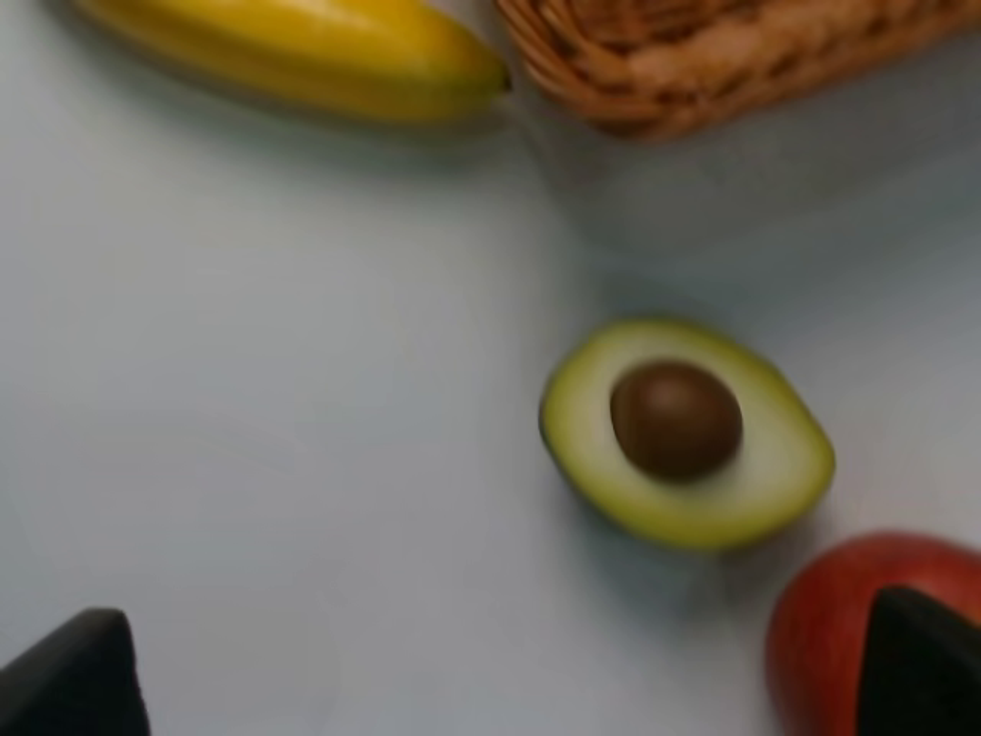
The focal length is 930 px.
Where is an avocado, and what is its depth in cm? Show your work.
Location: (676, 430)
Endpoints: (593, 334), (767, 534)
Size in pixels = √((767 − 593)² + (534 − 334)²) = 265 px
Physical size ≈ 7.6 cm
Depth = focal length × physical size / size in pixels = 930 × 7.6 / 265 = 26.7 cm
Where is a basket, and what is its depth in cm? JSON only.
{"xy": [580, 57], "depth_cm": 24.1}
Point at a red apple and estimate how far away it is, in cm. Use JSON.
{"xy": [816, 637], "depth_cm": 24.2}
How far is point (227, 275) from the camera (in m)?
0.300
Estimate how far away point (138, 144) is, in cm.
30.0
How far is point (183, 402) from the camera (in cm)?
30.0
